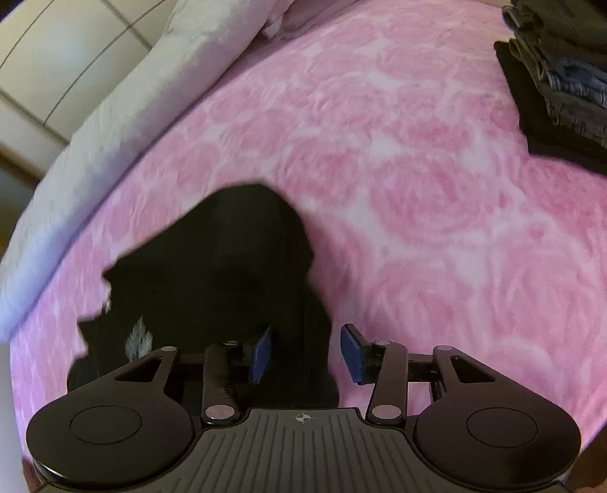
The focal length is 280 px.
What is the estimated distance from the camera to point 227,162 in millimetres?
384

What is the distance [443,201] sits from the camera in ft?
0.732

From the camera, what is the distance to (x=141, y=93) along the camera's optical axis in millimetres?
434

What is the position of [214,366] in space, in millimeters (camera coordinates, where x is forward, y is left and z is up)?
(82, 25, -32)

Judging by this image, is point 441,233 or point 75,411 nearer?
point 75,411

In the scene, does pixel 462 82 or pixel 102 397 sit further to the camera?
pixel 462 82

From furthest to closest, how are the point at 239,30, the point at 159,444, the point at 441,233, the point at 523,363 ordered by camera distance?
the point at 239,30
the point at 441,233
the point at 523,363
the point at 159,444

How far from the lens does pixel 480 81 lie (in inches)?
9.47

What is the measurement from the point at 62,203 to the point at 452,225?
76.3 centimetres

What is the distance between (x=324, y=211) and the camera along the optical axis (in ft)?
0.923

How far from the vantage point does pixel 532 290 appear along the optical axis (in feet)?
0.542

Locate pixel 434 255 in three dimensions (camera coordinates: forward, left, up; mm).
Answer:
(213, -114, 8)

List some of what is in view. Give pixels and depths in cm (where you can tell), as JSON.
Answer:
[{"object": "pink bed", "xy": [436, 198], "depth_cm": 22.7}, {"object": "grey bolster", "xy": [114, 114], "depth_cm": 44.8}, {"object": "black garment", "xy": [224, 273]}]

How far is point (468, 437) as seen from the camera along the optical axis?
4.4 centimetres

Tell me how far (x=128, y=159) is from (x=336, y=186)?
49.7cm

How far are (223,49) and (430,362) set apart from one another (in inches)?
24.19

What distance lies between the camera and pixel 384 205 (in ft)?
0.818
